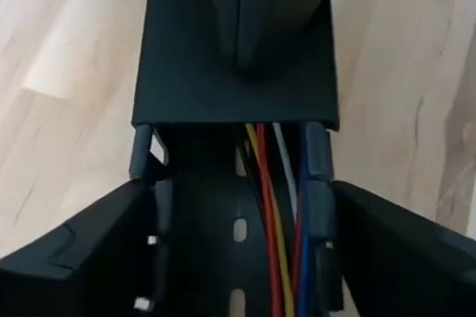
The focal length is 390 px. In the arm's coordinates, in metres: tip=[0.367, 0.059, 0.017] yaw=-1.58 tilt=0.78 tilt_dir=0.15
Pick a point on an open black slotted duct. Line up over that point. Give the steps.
Open black slotted duct: at (235, 268)
Where the gripper would land: (245, 199)
Error right in the picture ≈ -0.004 m
Error up in the picture ≈ -0.018 m
Picture right, in the arm's axes = (cos(yaw), sin(yaw)) = (cos(-1.58), sin(-1.58)) = (-0.009, -1.000)
Picture up, in the arm's axes = (-sin(yaw), cos(yaw)) = (1.000, -0.009)
Move = error right * picture right + error up * picture up = -0.004 * (-0.009, -1.000) + (-0.018) * (1.000, -0.009) = (-0.018, 0.004) m
New position = tip + move = (0.367, 0.059) + (-0.018, 0.004) = (0.349, 0.063) m
Length of the move = sqrt((-0.018)^2 + 0.004^2) = 0.018 m
Already lined up (within 0.02 m)? 0.018 < 0.02, so yes
